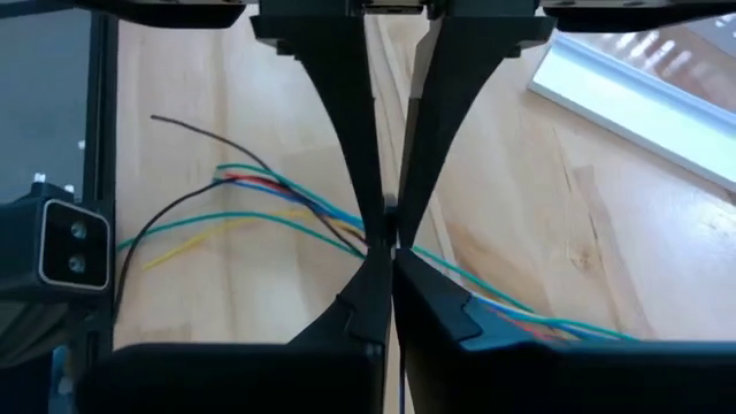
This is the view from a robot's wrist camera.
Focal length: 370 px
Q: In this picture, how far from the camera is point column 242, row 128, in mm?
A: About 252 mm.
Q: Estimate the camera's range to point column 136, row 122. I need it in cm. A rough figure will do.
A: About 25 cm.
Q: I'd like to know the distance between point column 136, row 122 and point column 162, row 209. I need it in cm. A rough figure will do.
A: About 7 cm.
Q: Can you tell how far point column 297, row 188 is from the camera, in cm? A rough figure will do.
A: About 24 cm.
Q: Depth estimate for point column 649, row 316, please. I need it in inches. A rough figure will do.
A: About 8 in.
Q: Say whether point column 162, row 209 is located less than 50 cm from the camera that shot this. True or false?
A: True.
